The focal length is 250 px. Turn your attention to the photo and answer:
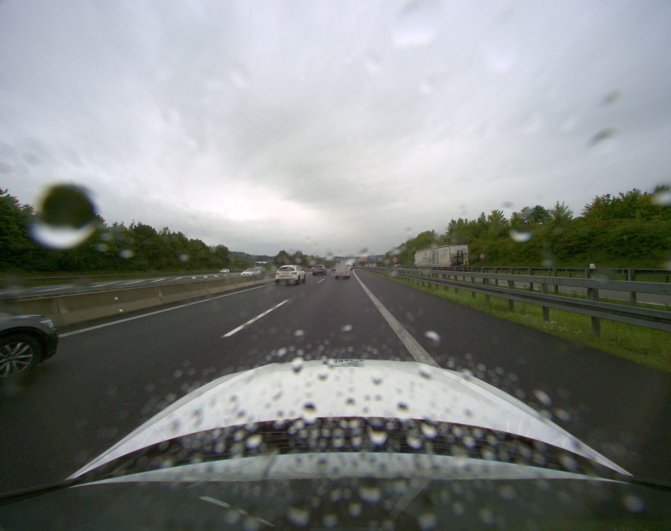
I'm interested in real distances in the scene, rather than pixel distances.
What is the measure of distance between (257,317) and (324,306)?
2677 mm

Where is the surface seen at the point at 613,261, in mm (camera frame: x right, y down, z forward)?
(22389, -225, 20538)

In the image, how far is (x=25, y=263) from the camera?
31.6 metres

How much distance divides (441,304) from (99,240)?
5285 cm

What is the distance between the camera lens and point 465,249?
3330 centimetres

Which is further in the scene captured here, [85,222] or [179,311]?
[85,222]

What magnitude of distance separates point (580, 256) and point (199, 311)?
31.2m

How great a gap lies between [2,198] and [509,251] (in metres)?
67.8

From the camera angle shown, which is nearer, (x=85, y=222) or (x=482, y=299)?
(x=482, y=299)

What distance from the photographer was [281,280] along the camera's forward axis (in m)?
19.7

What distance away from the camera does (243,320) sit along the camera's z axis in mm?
7005

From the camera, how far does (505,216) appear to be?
56559mm

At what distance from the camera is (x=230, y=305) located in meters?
9.98

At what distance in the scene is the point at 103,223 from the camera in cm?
4342

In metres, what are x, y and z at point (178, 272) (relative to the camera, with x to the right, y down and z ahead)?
(-41.33, 2.05, 64.06)

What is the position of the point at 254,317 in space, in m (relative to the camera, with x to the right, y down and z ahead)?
(-2.54, 1.57, 7.49)

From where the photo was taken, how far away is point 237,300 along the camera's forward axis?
38.5 ft

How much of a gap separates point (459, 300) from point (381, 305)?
3267 millimetres

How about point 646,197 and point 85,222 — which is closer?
point 646,197

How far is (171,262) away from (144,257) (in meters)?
10.2

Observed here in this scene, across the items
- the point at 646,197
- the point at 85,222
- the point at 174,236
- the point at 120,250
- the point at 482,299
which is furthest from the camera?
the point at 174,236

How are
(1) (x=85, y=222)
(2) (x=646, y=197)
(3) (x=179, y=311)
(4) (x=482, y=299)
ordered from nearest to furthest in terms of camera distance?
(3) (x=179, y=311) < (4) (x=482, y=299) < (2) (x=646, y=197) < (1) (x=85, y=222)

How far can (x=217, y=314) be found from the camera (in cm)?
825
